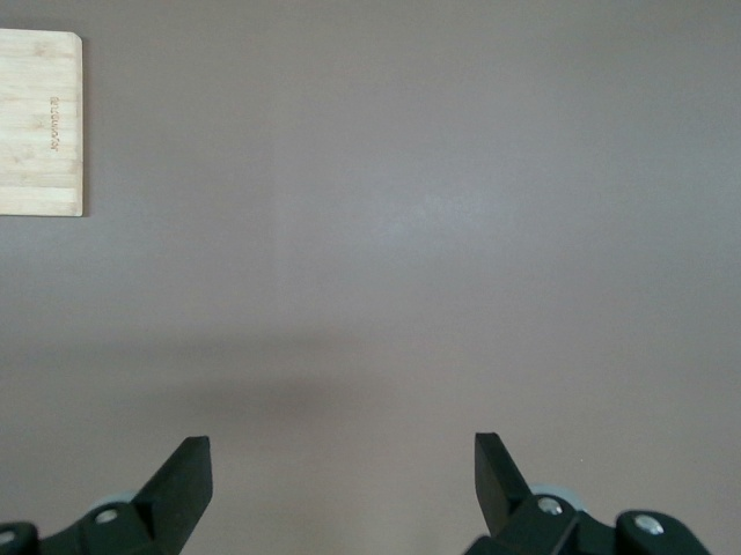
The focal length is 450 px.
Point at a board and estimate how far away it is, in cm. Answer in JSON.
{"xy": [39, 60], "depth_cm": 58.4}
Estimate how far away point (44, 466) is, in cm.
61.7
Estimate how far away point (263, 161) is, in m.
0.611
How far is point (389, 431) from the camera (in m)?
0.632
